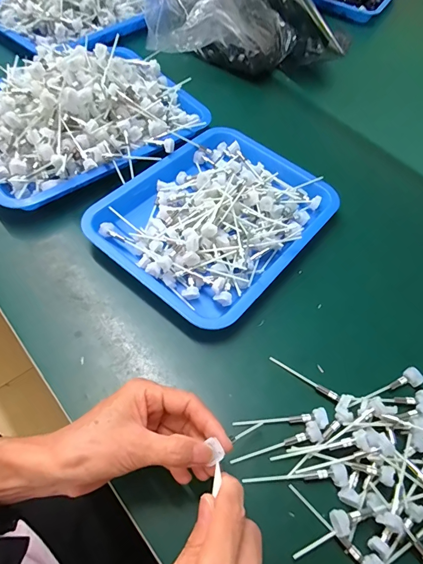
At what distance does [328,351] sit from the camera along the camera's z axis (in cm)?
40.5

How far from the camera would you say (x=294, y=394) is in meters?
0.371

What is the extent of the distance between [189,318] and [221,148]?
29.4 cm

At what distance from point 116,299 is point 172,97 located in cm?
35.4

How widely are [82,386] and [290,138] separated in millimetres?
584

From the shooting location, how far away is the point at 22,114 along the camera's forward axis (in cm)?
47.2

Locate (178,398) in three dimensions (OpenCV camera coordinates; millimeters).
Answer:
(-26, 89, 281)

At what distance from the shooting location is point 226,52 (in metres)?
0.675

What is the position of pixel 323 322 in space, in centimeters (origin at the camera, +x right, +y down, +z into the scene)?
(12.9, 4.7, 42.6)

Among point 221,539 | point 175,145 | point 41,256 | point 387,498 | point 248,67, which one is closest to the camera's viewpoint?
point 221,539

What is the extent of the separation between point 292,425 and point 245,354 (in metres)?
0.085

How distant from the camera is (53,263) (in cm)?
43.2

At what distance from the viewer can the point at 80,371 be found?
368 mm

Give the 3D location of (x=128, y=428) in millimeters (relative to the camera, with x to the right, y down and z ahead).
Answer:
(-58, 102, 257)

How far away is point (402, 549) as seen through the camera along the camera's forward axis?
0.307 metres

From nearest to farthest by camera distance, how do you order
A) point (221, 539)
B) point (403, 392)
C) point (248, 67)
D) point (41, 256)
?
point (221, 539)
point (403, 392)
point (41, 256)
point (248, 67)

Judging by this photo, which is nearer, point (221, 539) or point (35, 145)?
point (221, 539)

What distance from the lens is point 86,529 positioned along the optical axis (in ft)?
1.427

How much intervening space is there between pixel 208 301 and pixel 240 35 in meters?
0.491

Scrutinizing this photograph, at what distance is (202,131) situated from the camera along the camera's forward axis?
21.62 inches

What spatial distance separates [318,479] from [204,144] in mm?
443

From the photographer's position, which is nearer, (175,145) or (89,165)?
(89,165)

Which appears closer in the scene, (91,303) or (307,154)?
(91,303)
